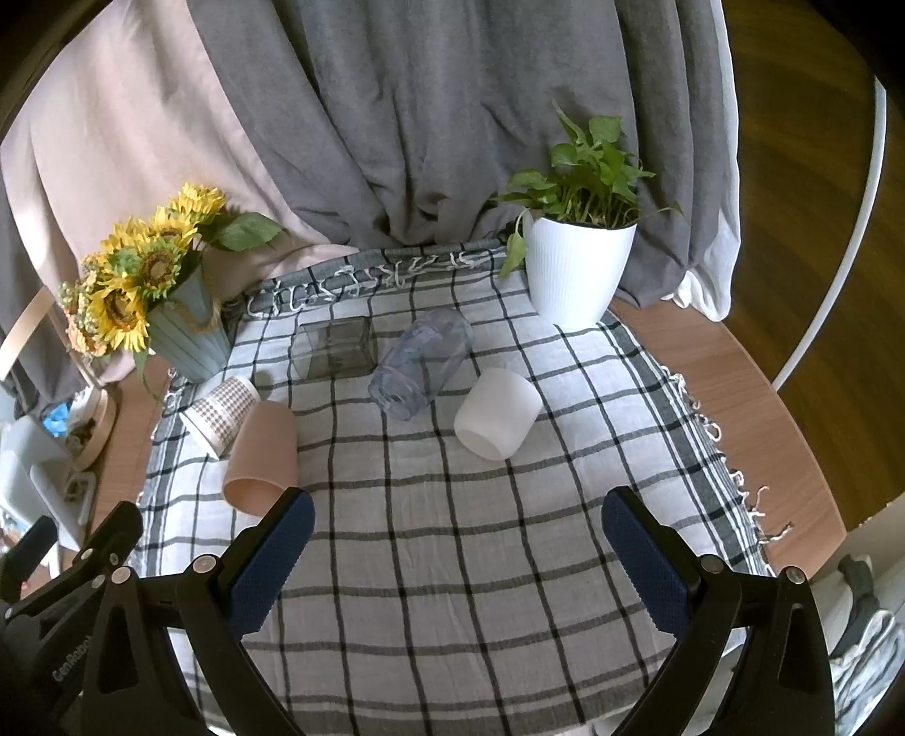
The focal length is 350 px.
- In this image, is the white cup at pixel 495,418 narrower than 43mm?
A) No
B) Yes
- A
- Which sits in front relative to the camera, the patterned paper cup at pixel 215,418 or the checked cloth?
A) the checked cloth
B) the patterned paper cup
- A
